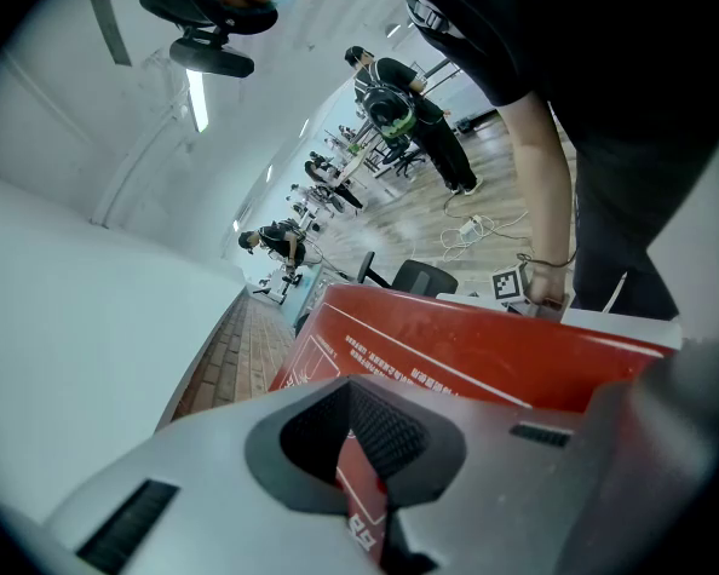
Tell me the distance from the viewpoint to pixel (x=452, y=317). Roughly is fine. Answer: 4 in
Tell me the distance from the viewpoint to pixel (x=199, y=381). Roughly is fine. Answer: 16 in
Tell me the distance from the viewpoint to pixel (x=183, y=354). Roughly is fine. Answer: 12 in
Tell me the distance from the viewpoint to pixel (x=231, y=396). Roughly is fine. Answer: 18 in
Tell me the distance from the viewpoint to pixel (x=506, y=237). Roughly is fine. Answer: 51 in
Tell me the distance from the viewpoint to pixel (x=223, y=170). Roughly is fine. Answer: 89 in
